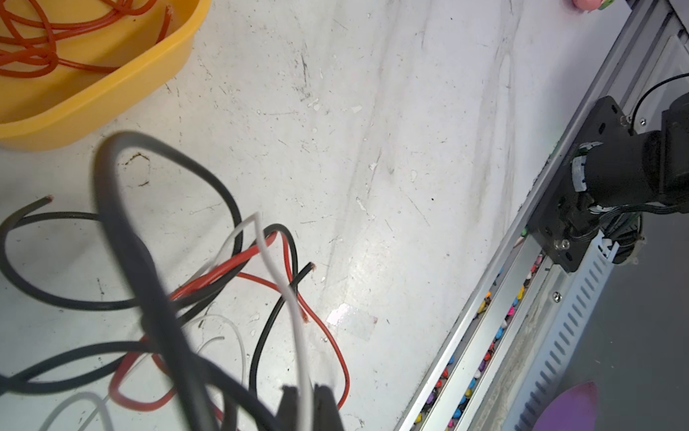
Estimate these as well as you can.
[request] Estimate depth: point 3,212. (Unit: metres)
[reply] 0.17 m
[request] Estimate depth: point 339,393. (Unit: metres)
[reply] 0.25 m
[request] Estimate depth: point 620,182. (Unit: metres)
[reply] 0.35 m
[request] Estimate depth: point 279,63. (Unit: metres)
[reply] 0.26 m
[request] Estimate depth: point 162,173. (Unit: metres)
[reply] 0.21 m
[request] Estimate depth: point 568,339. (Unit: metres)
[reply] 0.37 m
